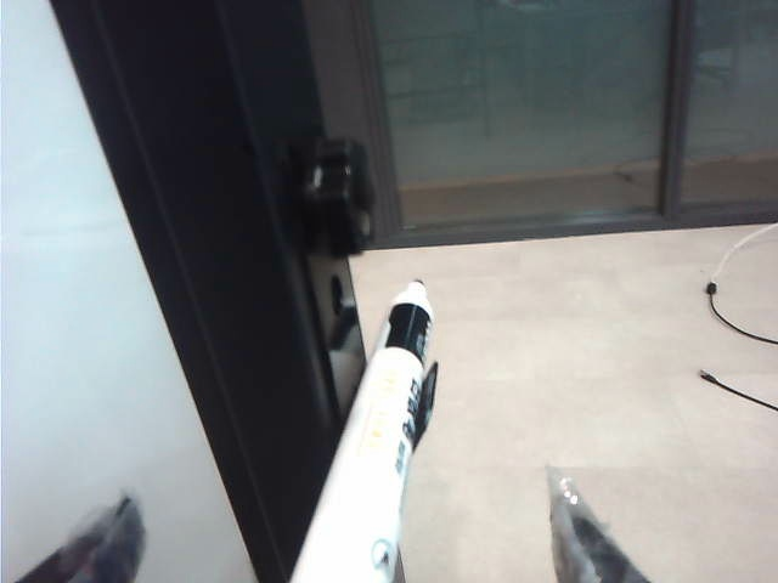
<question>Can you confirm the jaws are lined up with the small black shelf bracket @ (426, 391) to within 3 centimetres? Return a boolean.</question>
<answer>true</answer>
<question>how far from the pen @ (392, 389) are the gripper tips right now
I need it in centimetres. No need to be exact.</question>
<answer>3 centimetres</answer>
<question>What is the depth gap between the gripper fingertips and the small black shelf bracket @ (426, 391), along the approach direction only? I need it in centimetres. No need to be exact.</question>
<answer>4 centimetres</answer>
